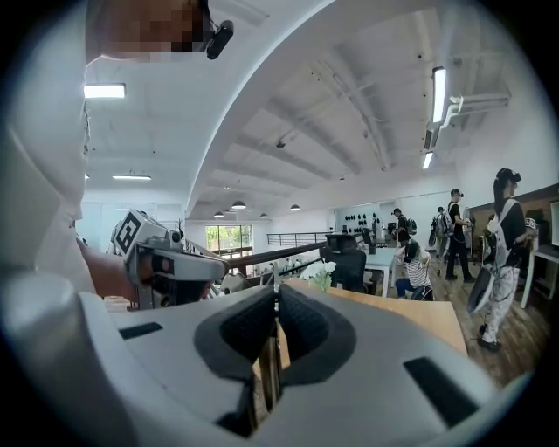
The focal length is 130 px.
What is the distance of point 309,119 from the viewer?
2.487 m

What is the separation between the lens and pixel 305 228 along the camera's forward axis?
6.369 m

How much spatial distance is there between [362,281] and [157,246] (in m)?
1.463

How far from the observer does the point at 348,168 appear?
4.475 metres

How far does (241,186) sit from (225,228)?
2.360m

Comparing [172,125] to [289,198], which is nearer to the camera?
[172,125]

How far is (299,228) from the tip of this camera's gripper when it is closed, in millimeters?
6465

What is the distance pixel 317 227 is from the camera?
6169 mm

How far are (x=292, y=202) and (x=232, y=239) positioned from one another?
11.873 ft

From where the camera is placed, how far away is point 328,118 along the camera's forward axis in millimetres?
2403

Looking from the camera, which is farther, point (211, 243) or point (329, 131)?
point (211, 243)

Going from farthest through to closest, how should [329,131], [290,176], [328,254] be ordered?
[290,176]
[329,131]
[328,254]

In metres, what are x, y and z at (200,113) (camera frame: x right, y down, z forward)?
(-1.596, -2.191, 1.986)

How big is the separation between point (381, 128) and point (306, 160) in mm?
2603

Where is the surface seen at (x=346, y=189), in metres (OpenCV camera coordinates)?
(3.129, -1.453, 5.686)

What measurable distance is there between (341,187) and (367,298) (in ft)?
19.833

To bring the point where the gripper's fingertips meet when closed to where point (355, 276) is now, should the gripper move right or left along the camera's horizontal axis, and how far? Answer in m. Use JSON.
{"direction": "right", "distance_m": 0.726}

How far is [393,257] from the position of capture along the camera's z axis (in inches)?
55.56

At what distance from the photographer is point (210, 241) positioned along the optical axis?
611.7cm

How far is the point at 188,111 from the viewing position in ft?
6.115

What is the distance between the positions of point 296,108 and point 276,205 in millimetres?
5265

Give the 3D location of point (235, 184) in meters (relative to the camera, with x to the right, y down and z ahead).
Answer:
(-1.878, -1.559, 5.393)

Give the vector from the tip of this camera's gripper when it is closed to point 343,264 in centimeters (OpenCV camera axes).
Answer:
(62.5, 37.0, 105.2)

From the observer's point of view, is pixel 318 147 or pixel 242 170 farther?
pixel 242 170

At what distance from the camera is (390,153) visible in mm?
3239

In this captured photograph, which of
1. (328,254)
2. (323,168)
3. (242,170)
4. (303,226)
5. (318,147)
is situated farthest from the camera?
(303,226)

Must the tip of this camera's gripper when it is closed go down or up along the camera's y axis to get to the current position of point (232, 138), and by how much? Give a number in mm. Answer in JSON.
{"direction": "up", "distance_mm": 863}
